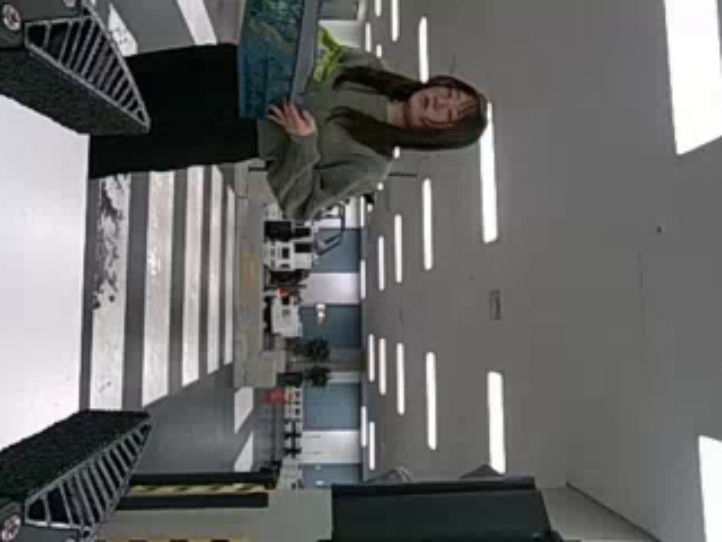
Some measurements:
The spot at pixel [233, 446] lies at roughly 6.4 meters from the camera.
Between the spot at pixel [328, 247] and the spot at pixel [504, 430], the nearer to the camera turns out to be the spot at pixel [504, 430].
Between the spot at pixel [104, 324] and the spot at pixel [427, 294], the one lying at greater depth is the spot at pixel [427, 294].
